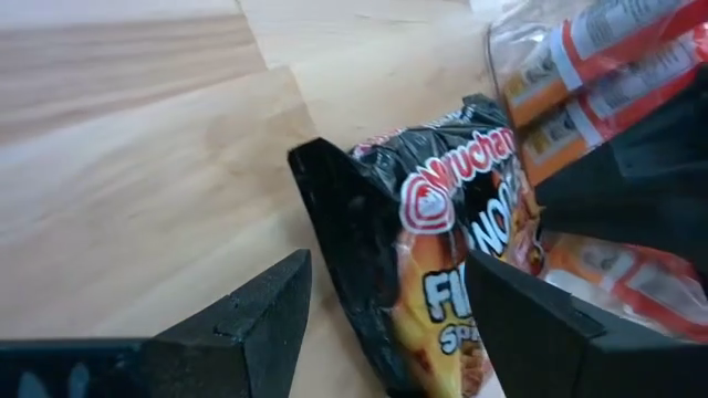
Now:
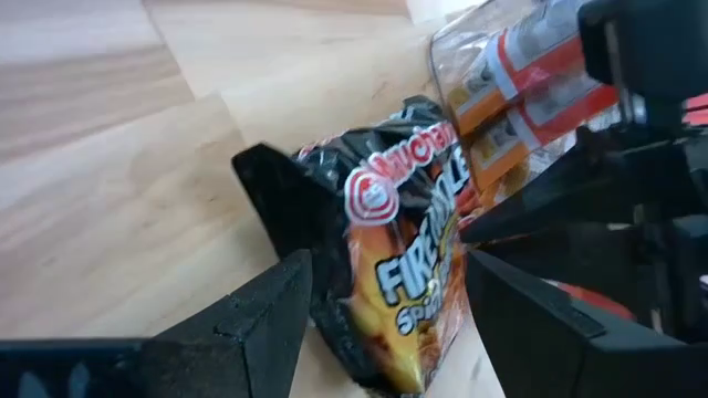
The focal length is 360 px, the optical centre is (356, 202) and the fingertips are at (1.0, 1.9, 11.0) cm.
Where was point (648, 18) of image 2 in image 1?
out of view
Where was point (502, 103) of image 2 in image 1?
[564, 94]
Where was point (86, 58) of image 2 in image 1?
[172, 22]
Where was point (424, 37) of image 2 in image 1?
[482, 25]
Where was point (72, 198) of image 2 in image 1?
[155, 156]
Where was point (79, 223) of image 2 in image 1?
[159, 181]
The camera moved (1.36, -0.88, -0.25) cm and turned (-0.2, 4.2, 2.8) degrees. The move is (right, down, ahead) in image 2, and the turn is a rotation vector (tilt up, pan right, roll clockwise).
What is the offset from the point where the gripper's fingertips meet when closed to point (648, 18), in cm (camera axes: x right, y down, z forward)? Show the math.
Match in image 1: out of view, so can't triangulate
Estimated depth ≈ 11.9 cm
Right of the camera ≈ 9.8 cm
Down from the camera ≈ -6.2 cm
From the fingertips = (right, down, depth) − fingertips = (9.8, -6.2, 11.9) − (1.0, 1.9, 11.0) = (8.8, -8.1, 0.9) cm
Between the fingers? no
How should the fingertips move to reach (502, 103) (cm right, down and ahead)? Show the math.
Match in image 1: (564, 94)
Lens distortion: small
Without the rotation = (564, 94) rotated by (0.2, -4.2, -2.8) degrees = (525, 88)
Disparity in x = 525 − 502 = 23 px
Pixels from centre = 525 − 356 = 169 px
Depth = (focal length × move right − pixels from centre × move ahead) / disparity = (360 × 1.36 − 169 × (-0.25)) / 23 = (489.6 − (-42.25)) / 23 = 531.85 / 23 = 23.1 cm
Right of the camera = (x − centre x) × depth / focal length = (502 − 356) × 23.1 / 360 = 9.4 cm
Down from the camera = (y − centre y) × depth / focal length = (103 − 202) × 23.1 / 360 = -6.4 cm
From the fingertips = (right, down, depth) − fingertips = (9.4, -6.4, 23.1) − (1.0, 1.9, 11.0) = (8.4, -8.3, 12.1) cm
Between the fingers? no
